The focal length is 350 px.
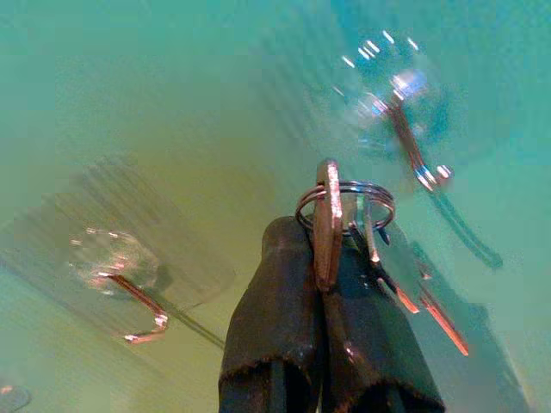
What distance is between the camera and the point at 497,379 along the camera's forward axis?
0.502 ft

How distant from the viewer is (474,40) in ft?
0.258

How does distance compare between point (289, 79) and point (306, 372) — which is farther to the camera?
point (289, 79)

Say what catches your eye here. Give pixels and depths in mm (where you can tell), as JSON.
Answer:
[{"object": "metal prong", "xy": [407, 140], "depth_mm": 91}, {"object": "split ring", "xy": [343, 215]}]

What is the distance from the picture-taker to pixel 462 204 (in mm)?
103

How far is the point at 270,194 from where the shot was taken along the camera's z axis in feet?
0.306

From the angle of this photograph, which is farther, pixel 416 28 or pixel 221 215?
pixel 221 215

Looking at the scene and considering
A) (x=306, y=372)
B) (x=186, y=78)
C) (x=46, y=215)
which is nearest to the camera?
(x=306, y=372)

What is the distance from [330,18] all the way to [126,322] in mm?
116

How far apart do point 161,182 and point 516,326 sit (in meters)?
0.139

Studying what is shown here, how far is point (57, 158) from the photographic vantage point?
3.49 inches

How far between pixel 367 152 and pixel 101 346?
0.119 metres

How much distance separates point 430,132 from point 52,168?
0.321ft

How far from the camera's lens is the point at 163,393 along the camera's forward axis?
0.152 m

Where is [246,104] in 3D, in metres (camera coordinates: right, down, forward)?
(-0.008, -0.024, 0.083)

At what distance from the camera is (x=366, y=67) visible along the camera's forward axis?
0.267 ft

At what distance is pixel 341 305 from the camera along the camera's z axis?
63 mm

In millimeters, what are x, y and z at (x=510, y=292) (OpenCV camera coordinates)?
(82, 30, 124)
